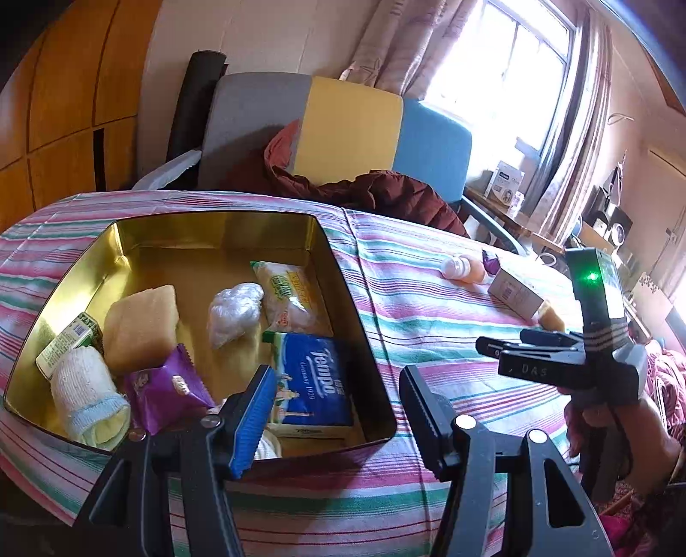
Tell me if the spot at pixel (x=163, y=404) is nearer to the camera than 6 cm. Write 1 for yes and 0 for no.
0

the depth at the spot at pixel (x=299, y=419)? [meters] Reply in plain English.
The distance between the lens and the spot at pixel (x=299, y=419) is 0.141 m.

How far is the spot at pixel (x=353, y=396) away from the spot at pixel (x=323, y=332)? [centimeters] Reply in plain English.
Taking depth into account, the spot at pixel (x=353, y=396) and the spot at pixel (x=323, y=332) are 6.4 cm apart.

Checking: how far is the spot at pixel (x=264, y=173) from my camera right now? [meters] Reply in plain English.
The distance from the camera to the spot at pixel (x=264, y=173) is 0.680 m.

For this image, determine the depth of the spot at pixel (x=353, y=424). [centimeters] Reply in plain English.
In this image, the depth of the spot at pixel (x=353, y=424) is roughly 15.0 cm.

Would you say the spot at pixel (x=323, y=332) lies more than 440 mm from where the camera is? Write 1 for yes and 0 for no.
0

